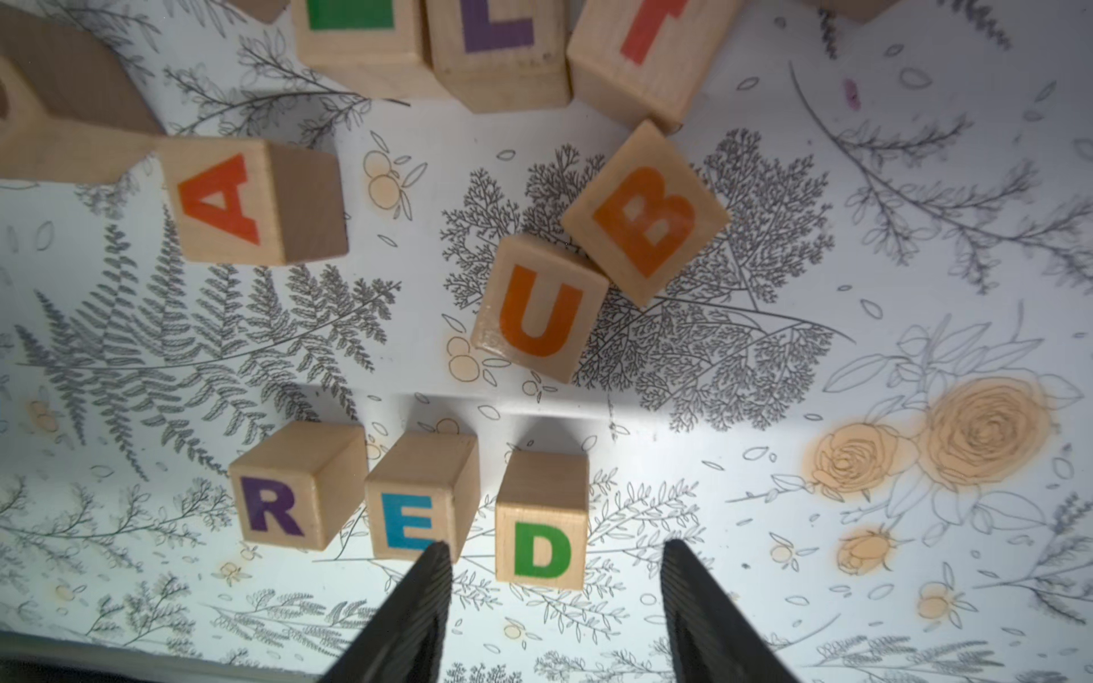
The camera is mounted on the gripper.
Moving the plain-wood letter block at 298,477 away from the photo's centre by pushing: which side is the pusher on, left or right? right
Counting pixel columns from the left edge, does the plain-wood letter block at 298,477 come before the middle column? yes
